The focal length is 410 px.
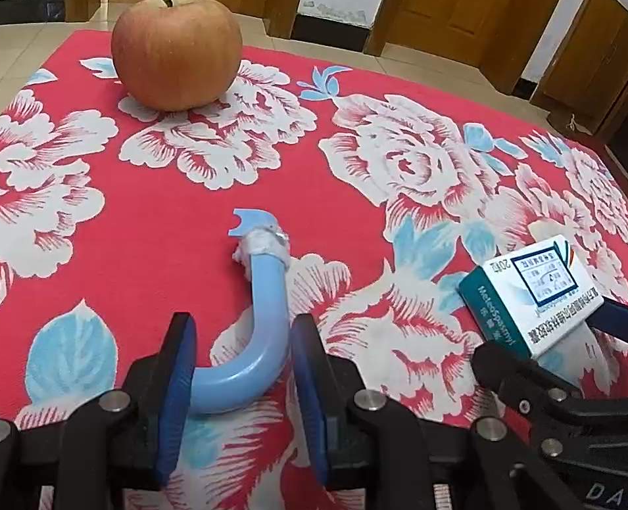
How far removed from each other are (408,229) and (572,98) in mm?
2690

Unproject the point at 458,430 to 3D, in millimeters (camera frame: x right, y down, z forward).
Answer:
(33, 38, 79)

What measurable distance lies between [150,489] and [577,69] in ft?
9.001

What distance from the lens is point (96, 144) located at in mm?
172

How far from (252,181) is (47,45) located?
152.8 cm

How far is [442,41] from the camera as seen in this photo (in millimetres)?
1957

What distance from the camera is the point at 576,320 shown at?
0.169 m

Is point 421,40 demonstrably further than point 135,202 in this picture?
Yes

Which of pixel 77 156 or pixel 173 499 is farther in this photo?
pixel 77 156

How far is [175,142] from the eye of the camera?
7.42 inches

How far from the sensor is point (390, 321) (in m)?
0.162

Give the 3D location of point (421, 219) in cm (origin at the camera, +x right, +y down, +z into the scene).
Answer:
(5.7, -1.8, 20.7)

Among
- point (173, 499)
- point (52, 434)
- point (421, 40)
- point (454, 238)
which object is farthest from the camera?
point (421, 40)

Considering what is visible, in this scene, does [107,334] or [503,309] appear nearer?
[107,334]

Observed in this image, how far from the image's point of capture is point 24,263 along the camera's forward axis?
0.125 metres

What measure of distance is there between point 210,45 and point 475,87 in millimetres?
2115

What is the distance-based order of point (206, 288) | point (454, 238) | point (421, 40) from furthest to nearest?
point (421, 40)
point (454, 238)
point (206, 288)

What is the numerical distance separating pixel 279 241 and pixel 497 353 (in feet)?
0.319

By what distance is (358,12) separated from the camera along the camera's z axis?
1544mm

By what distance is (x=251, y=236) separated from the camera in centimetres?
14.0

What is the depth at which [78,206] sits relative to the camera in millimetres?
148

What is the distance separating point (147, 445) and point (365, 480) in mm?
43

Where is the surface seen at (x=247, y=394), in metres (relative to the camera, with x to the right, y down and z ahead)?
(-0.019, 0.042, 0.114)
